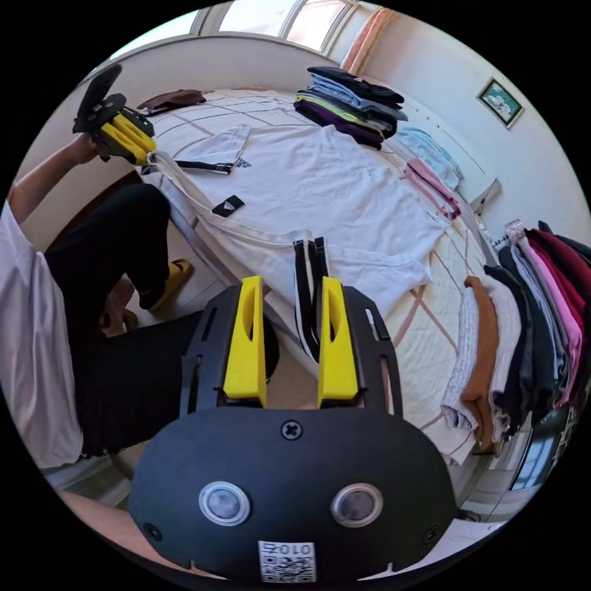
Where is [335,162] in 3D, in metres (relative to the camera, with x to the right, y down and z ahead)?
(0.100, -0.351, 0.346)

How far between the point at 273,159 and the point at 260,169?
0.161ft

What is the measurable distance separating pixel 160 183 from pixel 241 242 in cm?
31.7

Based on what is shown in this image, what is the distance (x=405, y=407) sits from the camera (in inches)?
9.05

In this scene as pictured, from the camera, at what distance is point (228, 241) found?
0.25 metres

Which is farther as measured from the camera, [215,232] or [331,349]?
[215,232]

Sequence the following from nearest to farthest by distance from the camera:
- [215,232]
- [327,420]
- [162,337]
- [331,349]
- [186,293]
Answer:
[327,420] < [331,349] < [162,337] < [215,232] < [186,293]

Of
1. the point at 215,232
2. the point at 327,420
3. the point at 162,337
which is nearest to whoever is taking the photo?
the point at 327,420

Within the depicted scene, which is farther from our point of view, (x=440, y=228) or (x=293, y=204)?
(x=440, y=228)

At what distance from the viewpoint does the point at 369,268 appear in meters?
0.25

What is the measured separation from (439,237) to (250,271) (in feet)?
1.82

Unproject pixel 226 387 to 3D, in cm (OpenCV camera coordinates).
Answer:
(-2.7, 3.4, 6.0)

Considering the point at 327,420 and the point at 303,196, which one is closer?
the point at 327,420

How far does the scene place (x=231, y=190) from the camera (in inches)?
9.59

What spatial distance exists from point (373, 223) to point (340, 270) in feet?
0.47

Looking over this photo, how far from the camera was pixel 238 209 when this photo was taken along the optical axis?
0.24 metres

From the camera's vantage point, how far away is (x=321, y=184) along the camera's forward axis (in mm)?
288

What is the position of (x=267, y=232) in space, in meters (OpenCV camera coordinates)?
(-0.041, -0.100, 0.237)

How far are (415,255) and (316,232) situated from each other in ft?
0.72

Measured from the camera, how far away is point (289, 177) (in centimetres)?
27.3

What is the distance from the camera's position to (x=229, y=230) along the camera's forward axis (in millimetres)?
242

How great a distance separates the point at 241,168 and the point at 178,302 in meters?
0.70

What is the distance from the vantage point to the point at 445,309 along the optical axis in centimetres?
28.6
